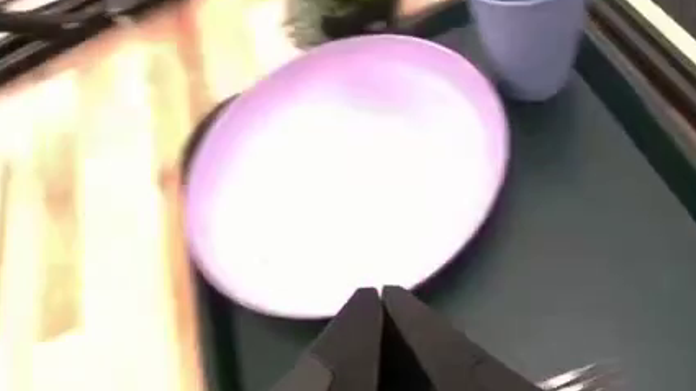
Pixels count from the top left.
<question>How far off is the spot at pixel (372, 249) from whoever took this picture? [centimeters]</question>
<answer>around 36.8 centimeters</answer>
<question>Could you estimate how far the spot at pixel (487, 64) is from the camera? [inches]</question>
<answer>around 17.1 inches</answer>
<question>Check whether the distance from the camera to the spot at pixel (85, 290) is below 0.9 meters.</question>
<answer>yes</answer>
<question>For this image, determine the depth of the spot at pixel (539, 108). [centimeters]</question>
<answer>around 39.9 centimeters</answer>
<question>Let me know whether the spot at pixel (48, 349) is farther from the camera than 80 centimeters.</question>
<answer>no</answer>
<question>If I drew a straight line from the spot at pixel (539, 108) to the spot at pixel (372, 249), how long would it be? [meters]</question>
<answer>around 0.163 meters</answer>
